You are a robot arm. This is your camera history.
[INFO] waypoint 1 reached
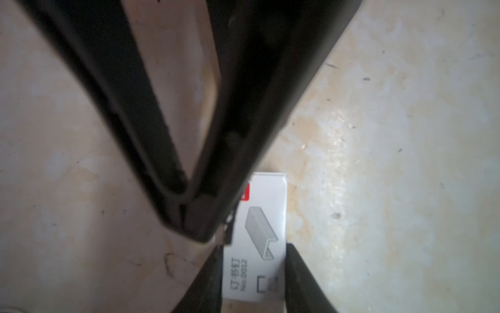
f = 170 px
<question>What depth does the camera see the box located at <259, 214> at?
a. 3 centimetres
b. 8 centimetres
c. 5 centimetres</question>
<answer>b. 8 centimetres</answer>
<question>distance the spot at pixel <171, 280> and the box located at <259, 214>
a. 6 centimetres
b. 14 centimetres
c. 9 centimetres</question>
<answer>a. 6 centimetres</answer>
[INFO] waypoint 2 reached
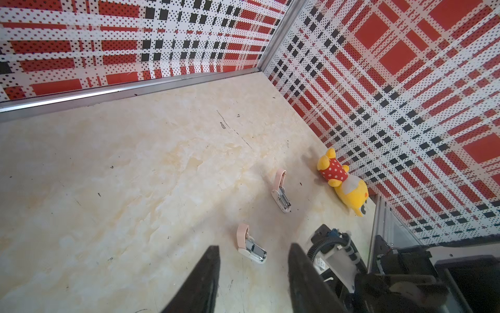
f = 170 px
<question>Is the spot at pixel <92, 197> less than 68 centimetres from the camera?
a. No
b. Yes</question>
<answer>b. Yes</answer>
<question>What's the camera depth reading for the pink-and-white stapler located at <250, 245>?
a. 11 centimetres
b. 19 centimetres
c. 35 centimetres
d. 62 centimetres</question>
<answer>c. 35 centimetres</answer>
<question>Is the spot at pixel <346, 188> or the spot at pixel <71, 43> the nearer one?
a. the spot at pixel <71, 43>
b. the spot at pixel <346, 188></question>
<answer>a. the spot at pixel <71, 43></answer>
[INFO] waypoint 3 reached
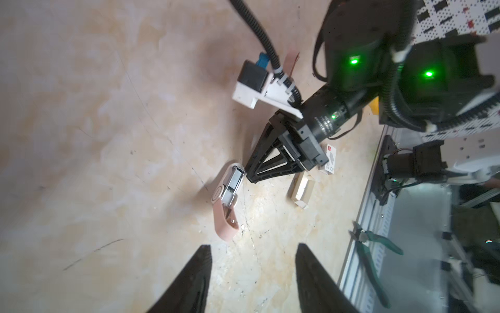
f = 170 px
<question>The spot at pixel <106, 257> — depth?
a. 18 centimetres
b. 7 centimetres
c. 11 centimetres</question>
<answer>a. 18 centimetres</answer>
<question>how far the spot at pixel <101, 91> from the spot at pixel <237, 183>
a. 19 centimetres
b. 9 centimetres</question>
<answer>a. 19 centimetres</answer>
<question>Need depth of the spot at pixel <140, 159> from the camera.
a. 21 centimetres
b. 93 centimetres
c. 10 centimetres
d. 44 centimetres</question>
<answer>a. 21 centimetres</answer>
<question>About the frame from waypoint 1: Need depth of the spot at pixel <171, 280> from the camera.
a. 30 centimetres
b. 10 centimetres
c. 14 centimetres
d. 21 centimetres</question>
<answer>b. 10 centimetres</answer>
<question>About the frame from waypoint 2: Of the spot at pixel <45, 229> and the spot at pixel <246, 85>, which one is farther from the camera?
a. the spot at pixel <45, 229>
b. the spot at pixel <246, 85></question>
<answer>b. the spot at pixel <246, 85></answer>
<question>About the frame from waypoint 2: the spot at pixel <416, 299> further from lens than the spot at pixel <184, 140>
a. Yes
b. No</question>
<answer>b. No</answer>
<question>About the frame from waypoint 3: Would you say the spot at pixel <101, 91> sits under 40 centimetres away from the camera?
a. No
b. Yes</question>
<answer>b. Yes</answer>
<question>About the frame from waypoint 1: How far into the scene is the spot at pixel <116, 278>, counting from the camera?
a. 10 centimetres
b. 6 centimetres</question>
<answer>a. 10 centimetres</answer>
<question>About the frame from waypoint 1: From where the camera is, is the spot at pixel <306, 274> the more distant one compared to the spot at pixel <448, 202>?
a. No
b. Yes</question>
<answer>a. No</answer>
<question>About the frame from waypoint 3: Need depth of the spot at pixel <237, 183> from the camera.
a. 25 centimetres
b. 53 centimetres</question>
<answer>a. 25 centimetres</answer>
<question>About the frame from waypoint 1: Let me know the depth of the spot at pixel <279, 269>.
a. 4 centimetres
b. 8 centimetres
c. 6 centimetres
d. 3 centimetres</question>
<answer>b. 8 centimetres</answer>
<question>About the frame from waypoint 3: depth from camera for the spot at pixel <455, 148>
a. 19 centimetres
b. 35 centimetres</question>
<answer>b. 35 centimetres</answer>
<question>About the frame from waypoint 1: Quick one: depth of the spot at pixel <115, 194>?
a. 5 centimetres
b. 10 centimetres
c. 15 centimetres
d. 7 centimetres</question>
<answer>b. 10 centimetres</answer>
